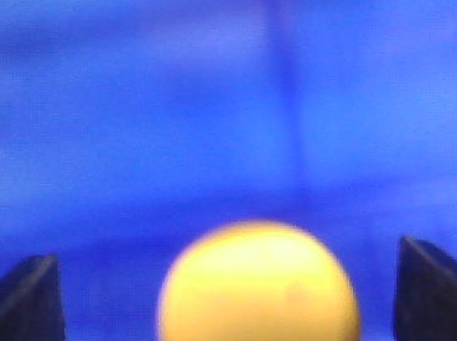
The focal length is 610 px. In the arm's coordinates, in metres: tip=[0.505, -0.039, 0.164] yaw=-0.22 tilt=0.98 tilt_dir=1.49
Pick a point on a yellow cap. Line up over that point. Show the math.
Yellow cap: pixel (259, 329)
Where the gripper would land: (227, 292)
Gap right in the image ≈ 0.006 m
Gap up in the image ≈ -0.009 m
Image right, in the arm's axes = (cos(yaw), sin(yaw)) = (cos(-0.22), sin(-0.22)) = (0.976, -0.218)
Image up, in the arm's axes = (-sin(yaw), cos(yaw)) = (0.218, 0.976)
Move = gap right · image right + gap up · image up = 0.006 · (0.976, -0.218) + (-0.009) · (0.218, 0.976) = (0.004, -0.010) m
New position = tip + move = (0.505, -0.039) + (0.004, -0.010) = (0.509, -0.049) m
Length of the move = √(0.004² + (-0.010)²) = 0.011 m
Lined up before the move (within 0.02 m)? 0.011 < 0.02, so yes
